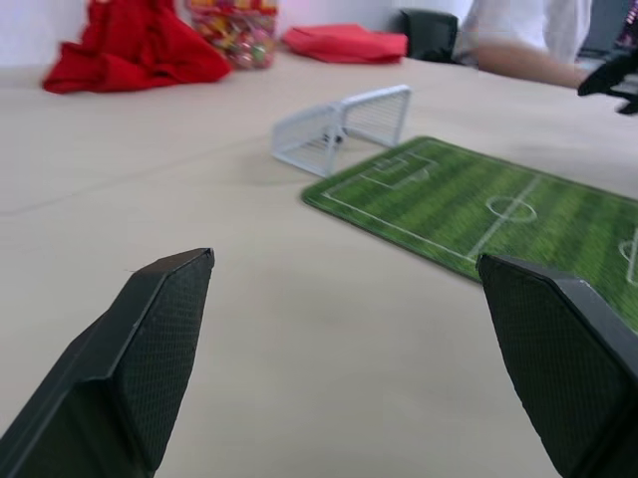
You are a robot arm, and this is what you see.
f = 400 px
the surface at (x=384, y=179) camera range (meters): 0.293
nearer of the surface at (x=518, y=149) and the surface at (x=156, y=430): surface at (x=156, y=430)
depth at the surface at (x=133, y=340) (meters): 0.060
